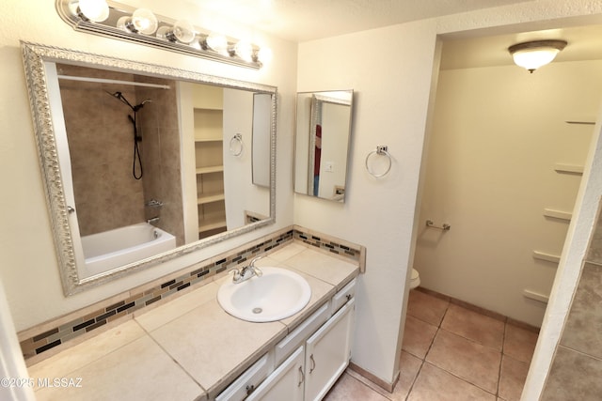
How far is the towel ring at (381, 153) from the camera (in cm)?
156.6
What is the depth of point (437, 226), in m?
2.713
